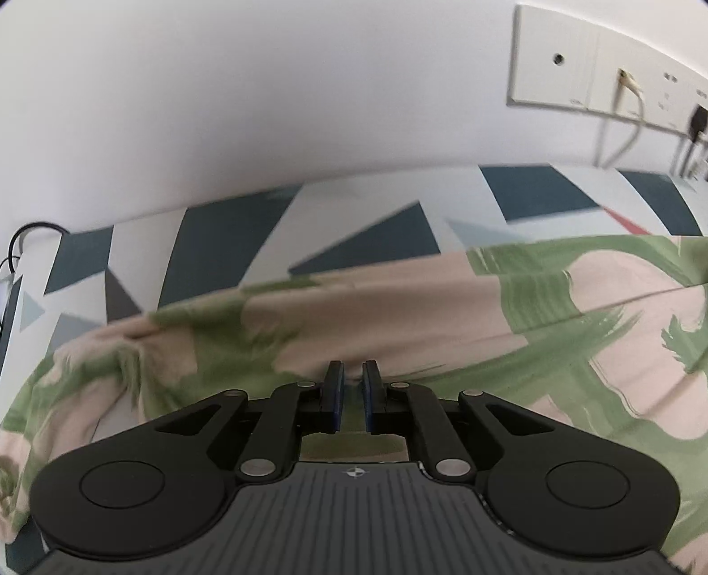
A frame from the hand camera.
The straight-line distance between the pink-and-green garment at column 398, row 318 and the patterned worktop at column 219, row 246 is 15 centimeters.
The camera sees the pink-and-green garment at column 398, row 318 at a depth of 17 centimeters.
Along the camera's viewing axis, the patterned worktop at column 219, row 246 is 24 centimeters out.
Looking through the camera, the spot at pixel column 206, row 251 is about 24 centimeters away.
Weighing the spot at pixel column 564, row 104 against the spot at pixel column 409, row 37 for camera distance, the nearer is the spot at pixel column 409, row 37.
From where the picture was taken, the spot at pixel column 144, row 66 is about 17 centimeters away.
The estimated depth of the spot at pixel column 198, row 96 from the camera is 21 centimeters.
